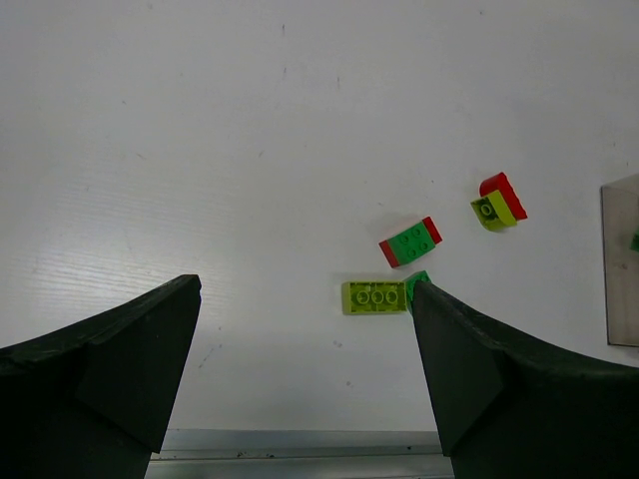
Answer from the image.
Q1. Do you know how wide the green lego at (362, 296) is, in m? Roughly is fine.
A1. 0.03 metres.

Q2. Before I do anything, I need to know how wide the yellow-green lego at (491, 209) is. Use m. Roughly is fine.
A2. 0.04 metres.

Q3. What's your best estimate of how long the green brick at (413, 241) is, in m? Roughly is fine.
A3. 0.04 metres.

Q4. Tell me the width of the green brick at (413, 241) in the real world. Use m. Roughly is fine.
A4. 0.03 metres.

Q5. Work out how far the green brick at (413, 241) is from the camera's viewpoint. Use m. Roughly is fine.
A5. 0.40 metres.

